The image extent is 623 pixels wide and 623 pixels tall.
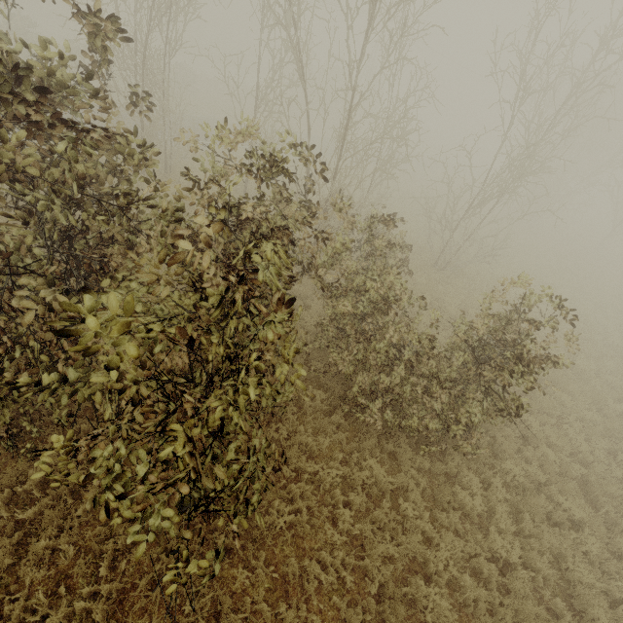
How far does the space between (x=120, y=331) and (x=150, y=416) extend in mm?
2185

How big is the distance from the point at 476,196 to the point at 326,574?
15.1 meters

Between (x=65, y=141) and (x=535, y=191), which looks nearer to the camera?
(x=65, y=141)

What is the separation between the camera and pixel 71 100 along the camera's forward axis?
3982 mm

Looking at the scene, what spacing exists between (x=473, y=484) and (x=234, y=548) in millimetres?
5867

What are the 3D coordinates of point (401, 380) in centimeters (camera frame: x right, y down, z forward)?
(230, 175, 795)

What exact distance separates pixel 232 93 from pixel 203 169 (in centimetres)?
1257

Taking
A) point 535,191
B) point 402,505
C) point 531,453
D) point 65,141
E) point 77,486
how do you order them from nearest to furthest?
point 65,141
point 77,486
point 402,505
point 531,453
point 535,191

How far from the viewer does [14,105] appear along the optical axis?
359 centimetres

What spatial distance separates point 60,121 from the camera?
3.64 m

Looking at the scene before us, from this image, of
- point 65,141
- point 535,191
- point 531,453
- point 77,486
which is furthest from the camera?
point 535,191

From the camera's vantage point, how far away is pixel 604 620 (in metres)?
6.16

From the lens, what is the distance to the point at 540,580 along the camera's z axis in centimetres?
680

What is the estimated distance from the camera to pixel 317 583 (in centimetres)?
593

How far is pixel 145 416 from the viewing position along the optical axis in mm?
3529

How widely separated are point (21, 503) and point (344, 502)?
6.26 m

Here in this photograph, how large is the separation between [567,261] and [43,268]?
99.3 ft

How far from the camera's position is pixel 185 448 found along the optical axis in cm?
234

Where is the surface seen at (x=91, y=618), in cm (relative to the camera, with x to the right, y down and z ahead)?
(-345, 482, 489)

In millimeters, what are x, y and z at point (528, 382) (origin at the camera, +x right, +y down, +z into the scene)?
(4099, 1335, 5895)

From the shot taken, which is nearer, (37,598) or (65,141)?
(65,141)

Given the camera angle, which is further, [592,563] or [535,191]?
[535,191]

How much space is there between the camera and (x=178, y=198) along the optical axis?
3.74 meters
